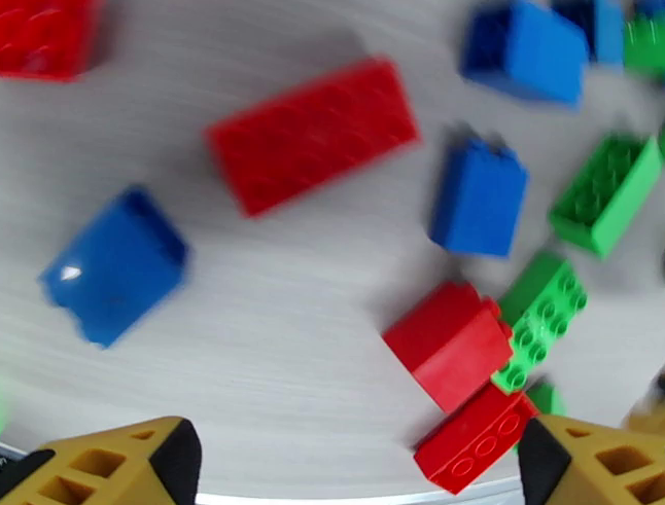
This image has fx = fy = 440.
1. What's the depth of the long red studded plastic brick seen at (x=313, y=137) in this frame? Round it. Use a full sentence.
The z-distance from the camera to the long red studded plastic brick seen at (x=313, y=137) is 5 inches.
2. What is the depth value of the chunky blue plastic brick seen at (x=117, y=262)? Round it. Use a full sentence.
In this image, the depth of the chunky blue plastic brick seen at (x=117, y=262) is roughly 5 inches.
3. How far into the scene is the surface at (x=395, y=183), counting from the camera? Round it. Use a full sentence.
The surface at (x=395, y=183) lies at roughly 7 inches from the camera.
4. How far away from the viewer does the surface at (x=660, y=333) sit? Round it. Use a full sentence.
The surface at (x=660, y=333) sits 11 inches from the camera.
5. Less than 4 inches between the lens and the surface at (x=377, y=251)?
Nope.
6. what is distance of the surface at (x=280, y=374) to the camera
Round it. Use a full sentence.
From the lens, the surface at (x=280, y=374) is about 7 inches away.
